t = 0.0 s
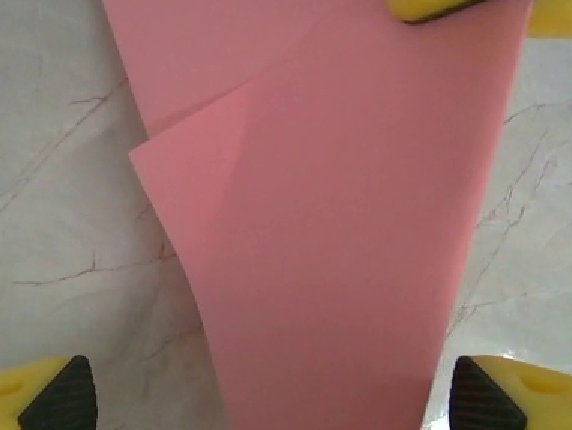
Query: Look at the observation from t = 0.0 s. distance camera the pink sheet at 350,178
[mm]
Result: Close to 97 millimeters.
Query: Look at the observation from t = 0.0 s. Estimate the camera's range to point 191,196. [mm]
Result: It's roughly 119 millimeters from the lens.
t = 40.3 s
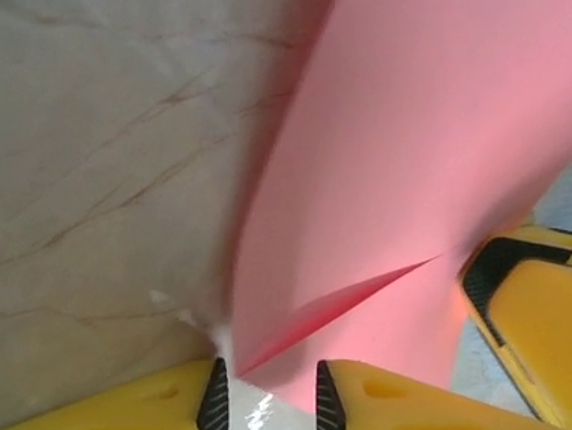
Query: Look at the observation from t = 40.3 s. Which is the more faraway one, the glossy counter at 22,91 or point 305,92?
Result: Point 305,92 is the farther one.
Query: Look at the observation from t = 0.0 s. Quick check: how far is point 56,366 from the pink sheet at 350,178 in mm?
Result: 53 millimeters or so.
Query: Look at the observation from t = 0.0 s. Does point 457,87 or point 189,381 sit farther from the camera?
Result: It's point 189,381.
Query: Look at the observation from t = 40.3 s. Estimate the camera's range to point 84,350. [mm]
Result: It's roughly 72 millimeters from the lens.
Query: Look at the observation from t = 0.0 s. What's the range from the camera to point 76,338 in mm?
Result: Close to 123 millimeters.
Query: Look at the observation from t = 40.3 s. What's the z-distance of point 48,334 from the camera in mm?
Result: 66 millimeters.
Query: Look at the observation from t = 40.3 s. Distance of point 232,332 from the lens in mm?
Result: Point 232,332 sits about 91 millimeters away.
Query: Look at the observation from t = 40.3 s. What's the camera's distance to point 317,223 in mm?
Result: About 87 millimeters.
